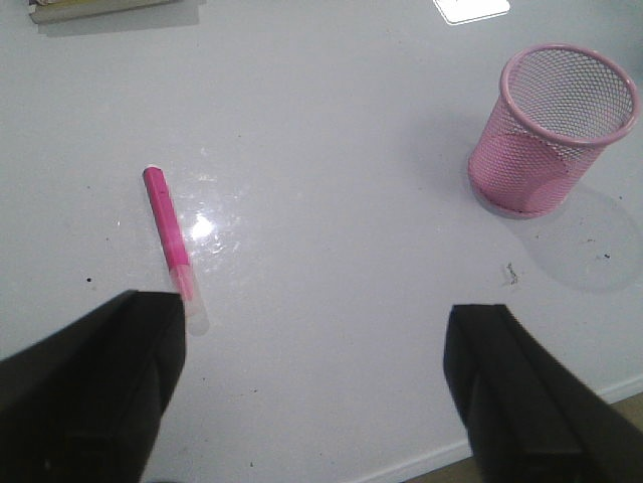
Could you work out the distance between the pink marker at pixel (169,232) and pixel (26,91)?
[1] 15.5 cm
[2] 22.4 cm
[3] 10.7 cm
[2]
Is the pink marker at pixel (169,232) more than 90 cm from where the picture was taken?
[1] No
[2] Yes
[1]
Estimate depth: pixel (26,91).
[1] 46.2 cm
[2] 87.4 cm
[1]
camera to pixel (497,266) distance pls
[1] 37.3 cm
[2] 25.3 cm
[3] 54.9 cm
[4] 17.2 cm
[1]
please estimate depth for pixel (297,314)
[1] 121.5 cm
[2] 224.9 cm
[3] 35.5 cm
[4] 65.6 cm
[3]
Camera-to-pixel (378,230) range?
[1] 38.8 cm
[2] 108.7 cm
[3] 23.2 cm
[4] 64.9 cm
[1]
